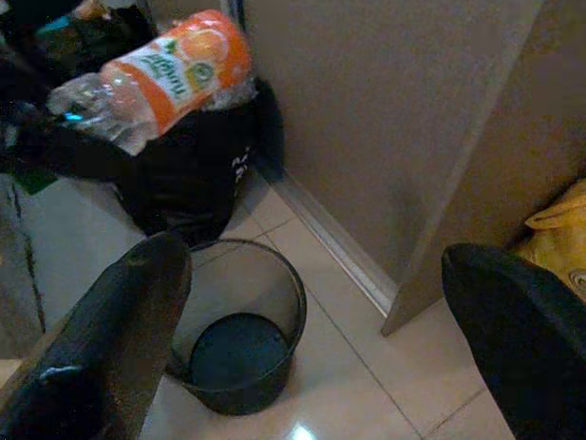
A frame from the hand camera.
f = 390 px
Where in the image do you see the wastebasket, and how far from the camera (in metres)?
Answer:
(x=271, y=269), 0.62 m
